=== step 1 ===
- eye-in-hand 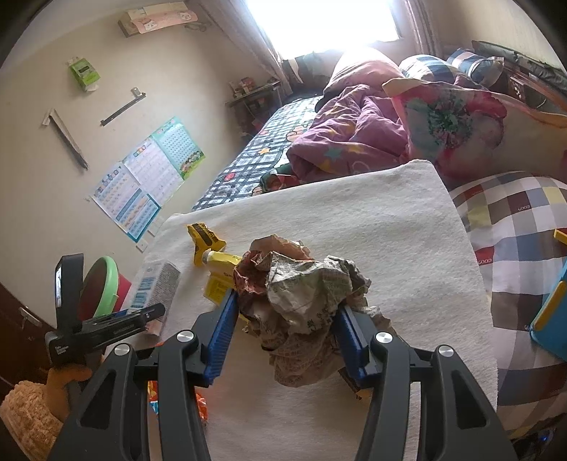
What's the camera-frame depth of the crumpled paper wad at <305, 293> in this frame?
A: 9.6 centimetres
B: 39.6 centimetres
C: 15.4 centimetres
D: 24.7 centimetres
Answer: A
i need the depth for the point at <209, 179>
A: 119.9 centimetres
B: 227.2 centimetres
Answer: B
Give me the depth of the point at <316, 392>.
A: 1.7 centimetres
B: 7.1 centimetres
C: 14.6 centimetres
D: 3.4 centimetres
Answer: C
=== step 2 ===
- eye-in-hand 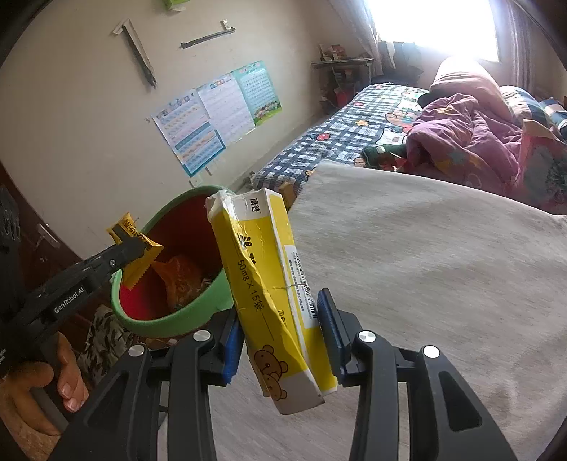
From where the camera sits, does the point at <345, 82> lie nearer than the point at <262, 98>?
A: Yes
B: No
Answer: B
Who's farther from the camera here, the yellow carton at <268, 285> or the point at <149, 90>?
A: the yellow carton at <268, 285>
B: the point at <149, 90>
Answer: B
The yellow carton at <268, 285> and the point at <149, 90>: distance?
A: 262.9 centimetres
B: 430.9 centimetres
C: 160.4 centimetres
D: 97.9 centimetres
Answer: C
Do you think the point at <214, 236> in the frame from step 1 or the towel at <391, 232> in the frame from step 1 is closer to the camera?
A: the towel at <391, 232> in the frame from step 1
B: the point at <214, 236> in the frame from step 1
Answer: A
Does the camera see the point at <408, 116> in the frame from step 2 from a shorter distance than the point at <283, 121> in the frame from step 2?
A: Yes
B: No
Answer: A
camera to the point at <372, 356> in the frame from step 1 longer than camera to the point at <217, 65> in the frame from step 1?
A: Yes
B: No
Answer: B
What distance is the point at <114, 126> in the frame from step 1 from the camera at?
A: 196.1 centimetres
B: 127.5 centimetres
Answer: B
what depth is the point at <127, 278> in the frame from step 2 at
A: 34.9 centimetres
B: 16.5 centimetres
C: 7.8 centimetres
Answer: B
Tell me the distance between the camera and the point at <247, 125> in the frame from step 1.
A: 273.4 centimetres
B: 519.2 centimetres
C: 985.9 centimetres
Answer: A
